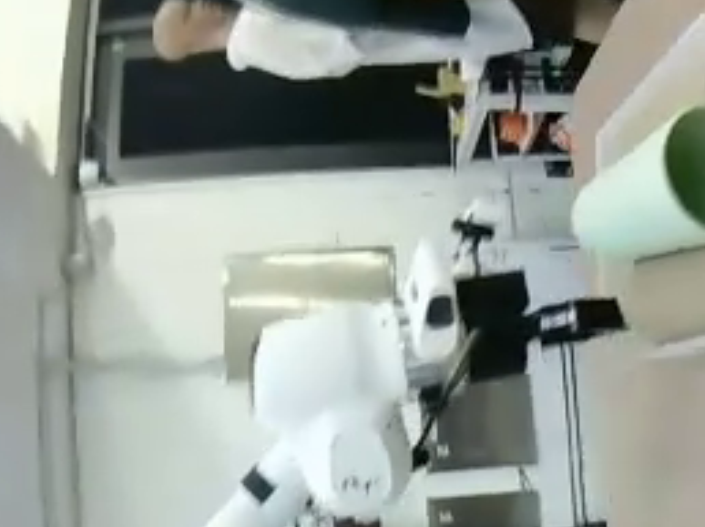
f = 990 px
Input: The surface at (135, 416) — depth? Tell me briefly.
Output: Around 4.38 m.
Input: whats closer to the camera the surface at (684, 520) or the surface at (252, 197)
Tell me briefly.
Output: Looks like the surface at (684, 520).
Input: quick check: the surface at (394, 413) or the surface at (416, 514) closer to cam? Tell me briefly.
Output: The nearer one is the surface at (394, 413).
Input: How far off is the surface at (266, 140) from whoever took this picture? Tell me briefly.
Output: Looks like 4.69 m.
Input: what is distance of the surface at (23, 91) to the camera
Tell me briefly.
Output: The depth is 4.35 m.
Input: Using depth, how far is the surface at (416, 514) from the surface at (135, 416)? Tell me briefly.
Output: They're about 1.33 m apart.
